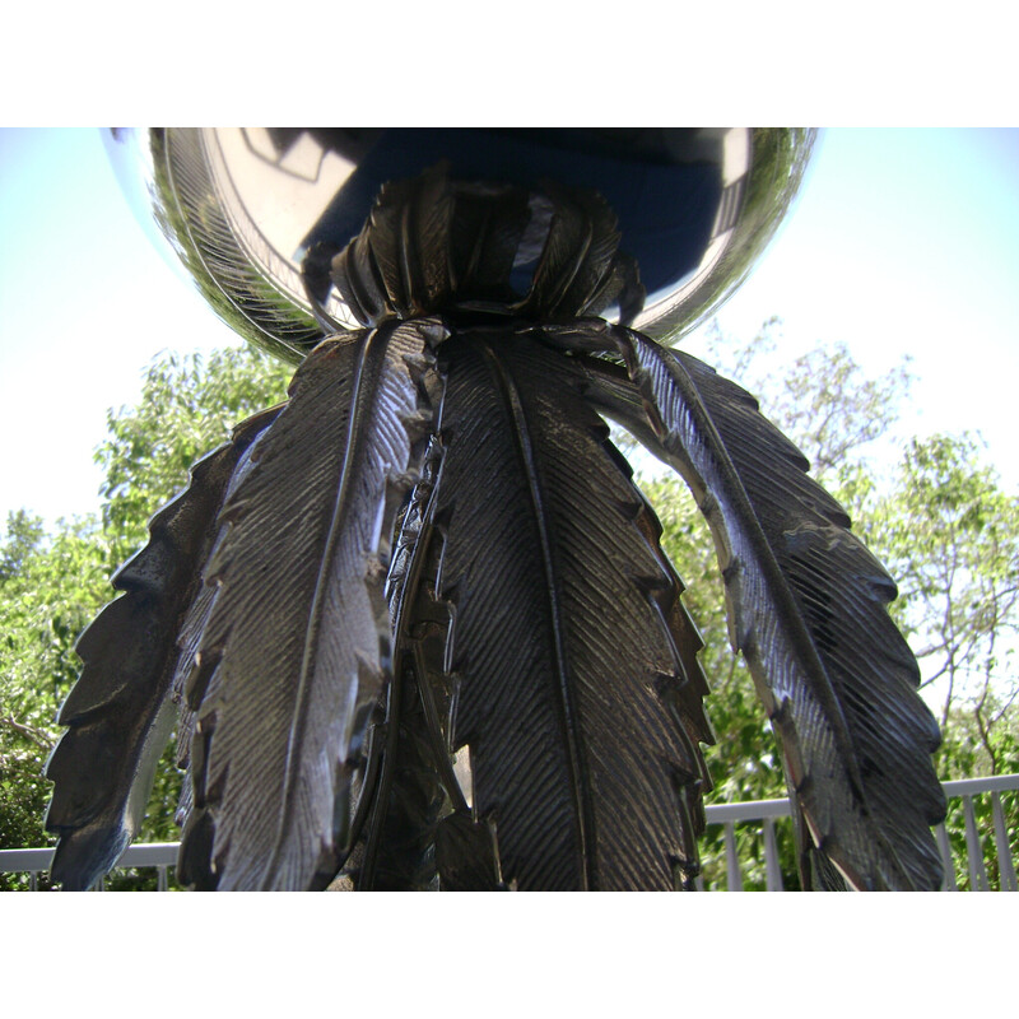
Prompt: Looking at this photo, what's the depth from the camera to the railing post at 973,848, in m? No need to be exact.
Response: 4.9 metres

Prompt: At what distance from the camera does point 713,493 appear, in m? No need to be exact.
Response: 1.9 metres

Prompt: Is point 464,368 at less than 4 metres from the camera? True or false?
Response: true

